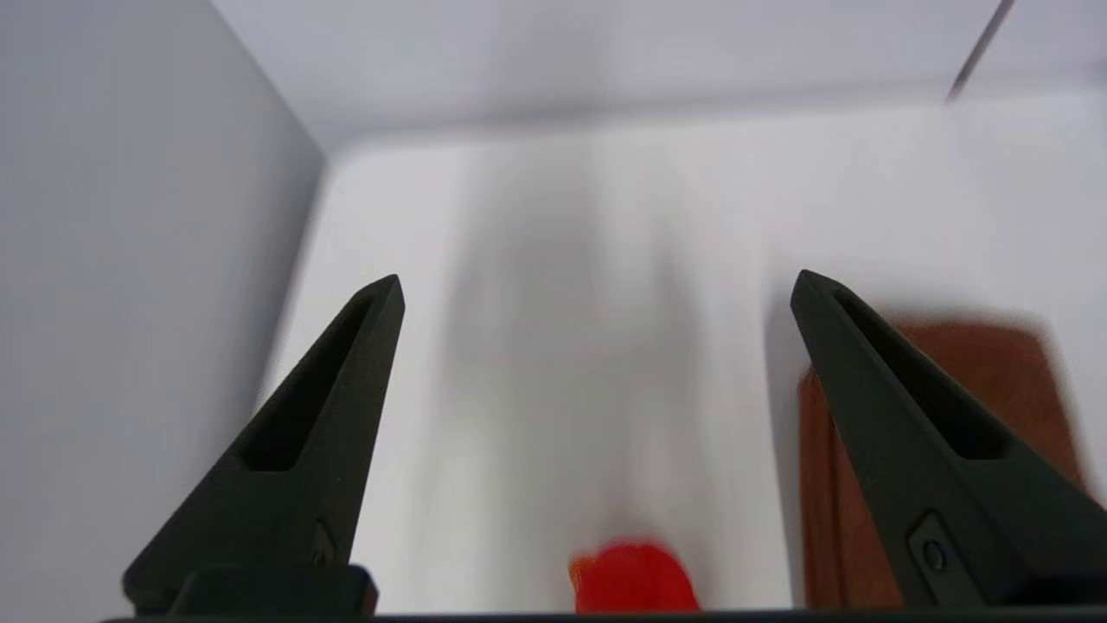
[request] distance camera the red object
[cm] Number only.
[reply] 21.1
